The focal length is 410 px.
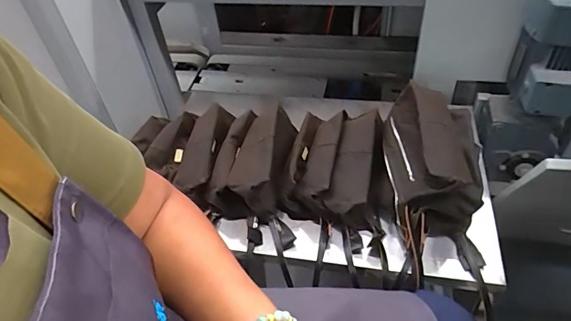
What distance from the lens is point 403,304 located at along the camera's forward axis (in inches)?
19.53

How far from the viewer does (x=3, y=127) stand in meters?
0.21

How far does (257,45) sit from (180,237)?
1.40 m

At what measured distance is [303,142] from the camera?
805mm

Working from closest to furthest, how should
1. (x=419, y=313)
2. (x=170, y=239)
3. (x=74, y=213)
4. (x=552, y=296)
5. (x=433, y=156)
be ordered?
(x=74, y=213) < (x=170, y=239) < (x=419, y=313) < (x=433, y=156) < (x=552, y=296)

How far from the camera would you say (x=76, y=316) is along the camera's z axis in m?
0.19

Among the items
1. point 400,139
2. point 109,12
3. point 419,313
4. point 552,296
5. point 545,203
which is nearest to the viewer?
point 419,313

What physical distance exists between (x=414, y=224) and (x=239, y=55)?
3.912 ft

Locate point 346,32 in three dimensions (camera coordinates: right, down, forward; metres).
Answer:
(0.255, -0.533, 1.713)

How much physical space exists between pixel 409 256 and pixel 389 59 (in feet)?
3.23

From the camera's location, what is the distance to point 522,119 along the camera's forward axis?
34.74 inches

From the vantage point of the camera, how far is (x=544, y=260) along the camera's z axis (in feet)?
4.09

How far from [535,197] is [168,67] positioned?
1052 millimetres

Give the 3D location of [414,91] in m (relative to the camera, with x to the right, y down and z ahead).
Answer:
(0.233, -0.125, 0.743)

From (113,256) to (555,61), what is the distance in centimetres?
83.7

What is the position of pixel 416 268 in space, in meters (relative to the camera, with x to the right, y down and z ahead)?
(0.216, 0.177, 0.674)

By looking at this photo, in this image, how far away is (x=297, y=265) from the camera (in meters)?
0.72

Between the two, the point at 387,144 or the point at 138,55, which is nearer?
the point at 387,144

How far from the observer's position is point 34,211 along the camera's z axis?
0.701 feet

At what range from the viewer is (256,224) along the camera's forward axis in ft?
2.47

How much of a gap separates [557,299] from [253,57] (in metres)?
1.32

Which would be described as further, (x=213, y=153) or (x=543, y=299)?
(x=543, y=299)
